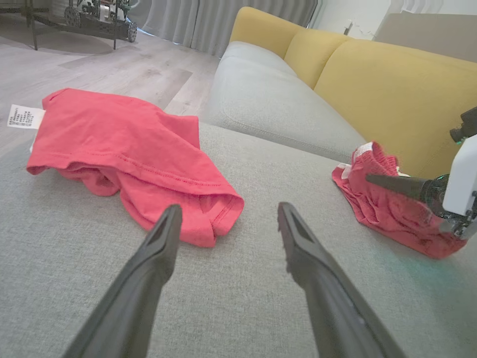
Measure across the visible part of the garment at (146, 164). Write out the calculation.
Physical span ≈ 22.2 cm
Edges: (38, 130), (238, 194)
Span in pixels = sqrt((238 - 38)^2 + (194 - 130)^2) = 210 px
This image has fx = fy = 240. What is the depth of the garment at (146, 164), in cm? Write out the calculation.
Distance = focal length * physical span / span in pixels = 240 * 22.2 / 210 = 25.4 cm
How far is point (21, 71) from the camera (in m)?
1.214
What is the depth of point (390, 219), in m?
0.316
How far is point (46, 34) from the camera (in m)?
1.811
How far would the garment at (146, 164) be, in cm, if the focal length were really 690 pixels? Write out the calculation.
Distance = focal length * physical span / span in pixels = 690 * 22.2 / 210 = 72.9 cm
